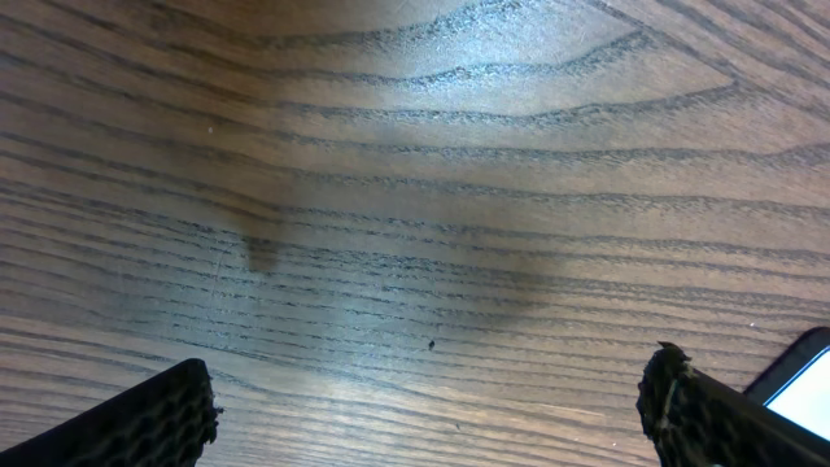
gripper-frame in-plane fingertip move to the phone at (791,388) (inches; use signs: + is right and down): 5.7, 2.0
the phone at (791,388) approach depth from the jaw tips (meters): 0.048
